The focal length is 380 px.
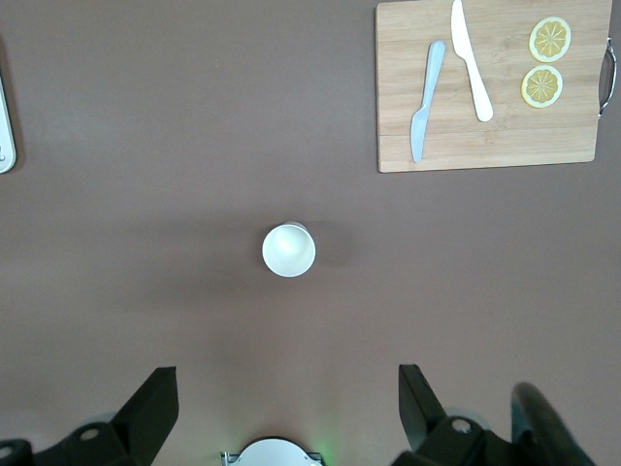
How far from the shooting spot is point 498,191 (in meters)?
0.595

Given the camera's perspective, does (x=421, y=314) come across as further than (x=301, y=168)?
Yes

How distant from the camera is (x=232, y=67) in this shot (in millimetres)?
562

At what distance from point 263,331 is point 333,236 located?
20.7 centimetres

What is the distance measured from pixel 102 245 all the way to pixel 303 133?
15.01 inches

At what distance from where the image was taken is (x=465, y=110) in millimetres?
560

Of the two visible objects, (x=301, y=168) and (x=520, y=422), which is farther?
(x=301, y=168)

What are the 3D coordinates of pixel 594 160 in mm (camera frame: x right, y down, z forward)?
(441, -116, 583)

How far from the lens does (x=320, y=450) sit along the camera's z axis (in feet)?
2.304

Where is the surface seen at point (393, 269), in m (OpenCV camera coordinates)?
(0.134, 0.058, 0.625)

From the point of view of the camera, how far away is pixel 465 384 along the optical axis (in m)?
0.669

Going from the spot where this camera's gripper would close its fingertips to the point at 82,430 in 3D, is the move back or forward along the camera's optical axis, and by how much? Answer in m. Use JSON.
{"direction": "back", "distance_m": 0.061}

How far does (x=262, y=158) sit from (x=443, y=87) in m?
0.293

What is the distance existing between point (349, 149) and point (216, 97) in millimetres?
219

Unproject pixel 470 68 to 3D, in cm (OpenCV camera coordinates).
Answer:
(23.2, -24.4, 54.8)

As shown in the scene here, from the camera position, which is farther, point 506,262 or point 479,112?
point 506,262

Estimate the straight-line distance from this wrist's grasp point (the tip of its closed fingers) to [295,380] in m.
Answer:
0.546

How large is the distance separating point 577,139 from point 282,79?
1.513 feet

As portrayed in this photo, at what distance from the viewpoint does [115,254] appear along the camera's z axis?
626 millimetres

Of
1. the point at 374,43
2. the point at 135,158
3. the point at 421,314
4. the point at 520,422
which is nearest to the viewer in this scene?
the point at 520,422

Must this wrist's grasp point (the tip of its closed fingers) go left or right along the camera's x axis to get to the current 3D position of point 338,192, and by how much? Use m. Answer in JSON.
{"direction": "right", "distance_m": 0.051}

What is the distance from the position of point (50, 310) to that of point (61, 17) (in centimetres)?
47.0

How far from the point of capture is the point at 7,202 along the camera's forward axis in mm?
609

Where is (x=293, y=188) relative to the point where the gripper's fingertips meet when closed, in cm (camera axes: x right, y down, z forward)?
(-2.0, -13.2, 43.5)

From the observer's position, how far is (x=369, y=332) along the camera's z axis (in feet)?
2.130

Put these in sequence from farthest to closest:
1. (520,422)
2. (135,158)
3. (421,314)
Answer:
(421,314) > (135,158) > (520,422)

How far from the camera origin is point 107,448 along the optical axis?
97mm
